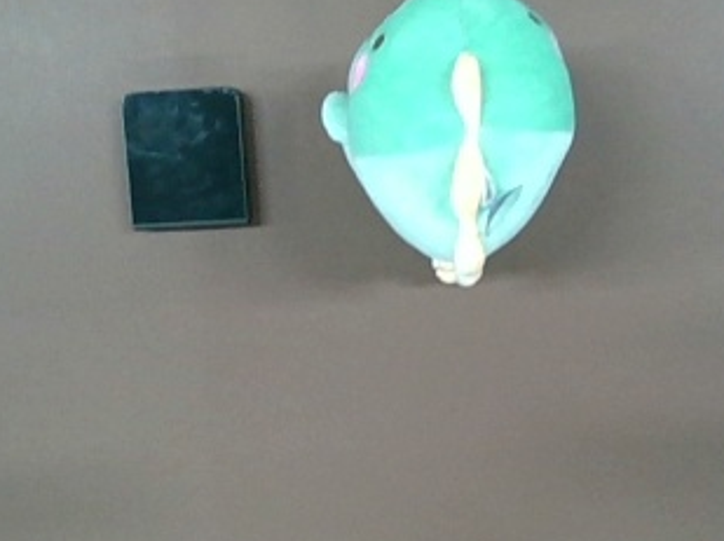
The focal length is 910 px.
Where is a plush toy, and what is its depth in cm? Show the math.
Pixel: (455, 118)
Edge pixels: (378, 209), (542, 22)
Size in pixels = sqrt((542 - 378)**2 + (209 - 22)**2) = 249 px
True size ~ 10.9 cm
Distance = focal length * true size / size in pixels = 910 * 10.9 / 249 = 39.8 cm
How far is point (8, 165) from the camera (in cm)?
56.6
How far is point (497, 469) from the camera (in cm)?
58.6
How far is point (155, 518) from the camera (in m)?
0.60
